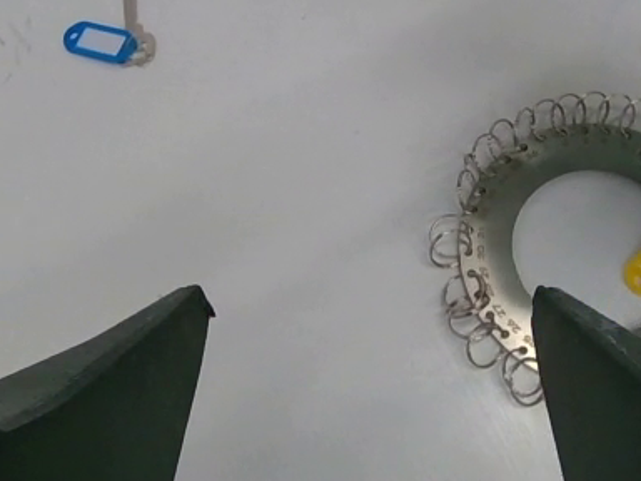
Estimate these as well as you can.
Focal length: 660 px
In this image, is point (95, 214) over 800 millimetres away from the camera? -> No
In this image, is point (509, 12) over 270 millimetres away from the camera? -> Yes
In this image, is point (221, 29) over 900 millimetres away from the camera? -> No
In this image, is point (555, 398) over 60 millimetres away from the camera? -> Yes
